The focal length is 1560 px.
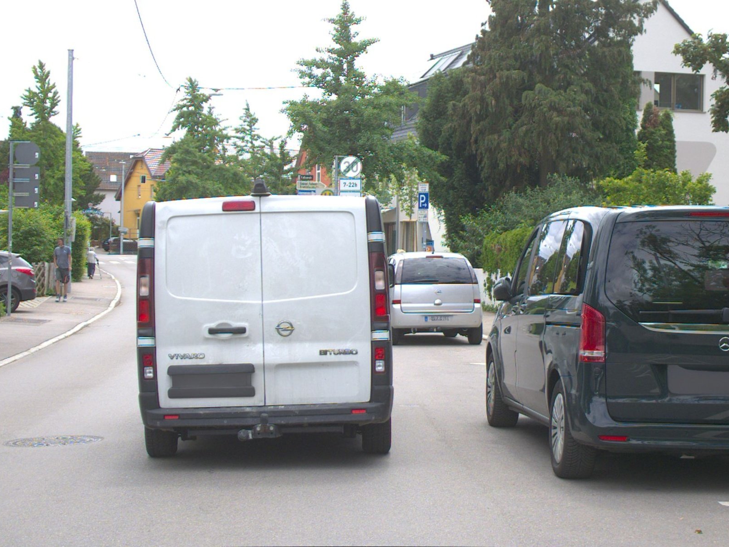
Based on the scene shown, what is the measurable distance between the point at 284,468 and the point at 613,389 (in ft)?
8.43

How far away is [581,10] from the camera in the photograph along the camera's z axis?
145 ft

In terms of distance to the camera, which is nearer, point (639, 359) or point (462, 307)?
point (639, 359)

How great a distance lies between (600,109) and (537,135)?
214 cm

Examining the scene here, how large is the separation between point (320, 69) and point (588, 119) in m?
7.53

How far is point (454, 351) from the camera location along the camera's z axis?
2492 centimetres

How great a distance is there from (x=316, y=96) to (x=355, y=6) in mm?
2690

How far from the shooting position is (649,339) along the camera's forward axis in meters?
9.84

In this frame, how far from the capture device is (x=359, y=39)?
43.0 meters

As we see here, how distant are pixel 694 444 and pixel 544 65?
119 feet

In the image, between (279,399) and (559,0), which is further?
(559,0)

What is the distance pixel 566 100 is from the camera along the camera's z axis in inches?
1694

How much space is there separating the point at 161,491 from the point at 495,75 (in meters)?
35.8

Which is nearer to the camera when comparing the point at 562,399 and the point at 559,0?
the point at 562,399

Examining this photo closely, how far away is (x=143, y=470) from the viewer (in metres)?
11.1

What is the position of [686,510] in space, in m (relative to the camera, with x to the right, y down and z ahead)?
(1.93, 1.41, 9.39)

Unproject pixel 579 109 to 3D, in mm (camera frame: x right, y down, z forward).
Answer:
(5933, -4490, 43030)

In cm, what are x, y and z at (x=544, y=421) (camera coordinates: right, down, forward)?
(135, 111, 1180)

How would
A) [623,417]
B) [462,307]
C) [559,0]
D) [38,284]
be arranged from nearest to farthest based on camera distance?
[623,417] → [462,307] → [38,284] → [559,0]

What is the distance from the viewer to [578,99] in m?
43.3

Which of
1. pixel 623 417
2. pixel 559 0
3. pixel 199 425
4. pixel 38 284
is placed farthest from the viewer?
pixel 559 0

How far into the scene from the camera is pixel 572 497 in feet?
32.2

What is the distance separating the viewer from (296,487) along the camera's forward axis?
33.6 ft
